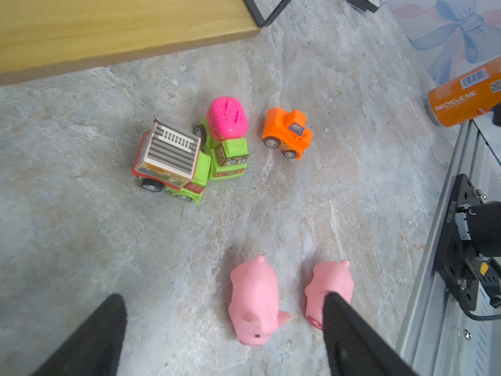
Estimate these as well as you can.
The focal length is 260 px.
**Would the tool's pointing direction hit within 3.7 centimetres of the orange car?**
No.

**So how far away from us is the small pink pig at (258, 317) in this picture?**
15.5 centimetres.

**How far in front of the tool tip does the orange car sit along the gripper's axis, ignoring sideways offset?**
14.3 centimetres.

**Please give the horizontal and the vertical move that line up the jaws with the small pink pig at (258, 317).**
2.1 centimetres right, 6.1 centimetres down.

